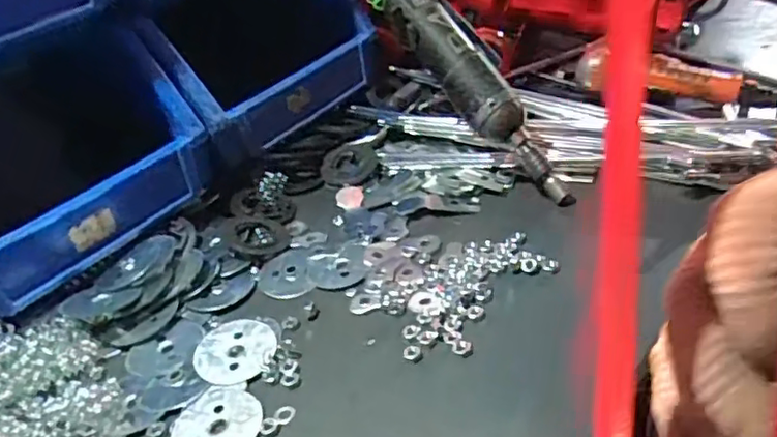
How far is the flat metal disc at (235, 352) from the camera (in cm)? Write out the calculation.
Endpoints: (193, 353), (275, 353)
Physical size ≈ 4.9 cm
Size in the image = 275 - 193 = 82 px
Focal length ≈ 640 px
Distance from the camera = focal length · physical size / size in the image = 640 · 4.9 / 82 = 38.2 cm
